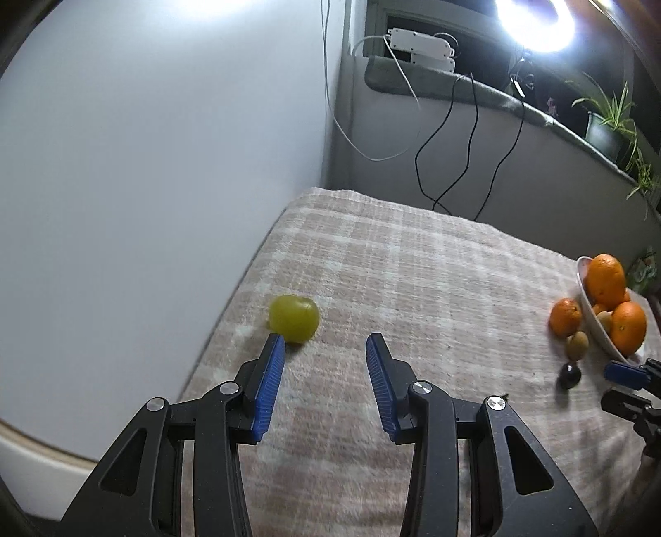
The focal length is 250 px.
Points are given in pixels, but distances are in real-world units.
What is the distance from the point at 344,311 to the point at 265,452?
0.113 meters

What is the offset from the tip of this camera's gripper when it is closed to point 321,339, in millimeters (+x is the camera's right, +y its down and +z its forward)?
(-3, 10, 40)

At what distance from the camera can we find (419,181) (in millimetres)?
514

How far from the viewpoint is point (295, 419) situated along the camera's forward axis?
131 millimetres

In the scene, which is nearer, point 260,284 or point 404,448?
point 404,448

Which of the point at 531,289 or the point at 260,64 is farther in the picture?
the point at 531,289

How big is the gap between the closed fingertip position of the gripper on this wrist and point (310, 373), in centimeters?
3.6

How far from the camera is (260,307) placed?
18.7 centimetres

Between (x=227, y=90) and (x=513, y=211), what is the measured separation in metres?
0.661

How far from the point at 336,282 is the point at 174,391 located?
15.0cm

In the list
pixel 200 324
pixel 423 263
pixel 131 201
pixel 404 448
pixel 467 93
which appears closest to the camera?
pixel 131 201

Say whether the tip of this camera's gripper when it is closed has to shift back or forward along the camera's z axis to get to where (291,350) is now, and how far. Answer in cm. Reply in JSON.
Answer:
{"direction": "forward", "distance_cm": 3.3}

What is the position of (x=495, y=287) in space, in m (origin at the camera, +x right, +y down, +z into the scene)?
(0.169, 0.012, 0.213)

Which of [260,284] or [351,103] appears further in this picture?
[351,103]

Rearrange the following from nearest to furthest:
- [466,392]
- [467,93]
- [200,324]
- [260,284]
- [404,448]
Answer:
1. [404,448]
2. [466,392]
3. [200,324]
4. [260,284]
5. [467,93]

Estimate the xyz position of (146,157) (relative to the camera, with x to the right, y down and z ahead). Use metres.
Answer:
(-0.086, -0.056, 0.090)

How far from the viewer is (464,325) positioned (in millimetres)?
181

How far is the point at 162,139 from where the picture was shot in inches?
3.79

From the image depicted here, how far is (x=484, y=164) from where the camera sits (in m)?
0.443

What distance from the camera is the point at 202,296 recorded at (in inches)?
6.57

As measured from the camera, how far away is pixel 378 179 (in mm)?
548

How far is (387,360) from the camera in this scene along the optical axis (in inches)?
3.75

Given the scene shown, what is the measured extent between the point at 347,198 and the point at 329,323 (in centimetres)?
17.2

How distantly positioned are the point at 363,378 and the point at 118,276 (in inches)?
5.95

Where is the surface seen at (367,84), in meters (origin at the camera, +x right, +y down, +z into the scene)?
(0.083, -0.380, 0.400)

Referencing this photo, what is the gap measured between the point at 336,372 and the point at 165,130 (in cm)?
17.3

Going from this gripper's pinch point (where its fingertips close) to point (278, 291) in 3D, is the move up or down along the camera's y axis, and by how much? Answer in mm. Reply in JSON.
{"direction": "up", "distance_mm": 22}
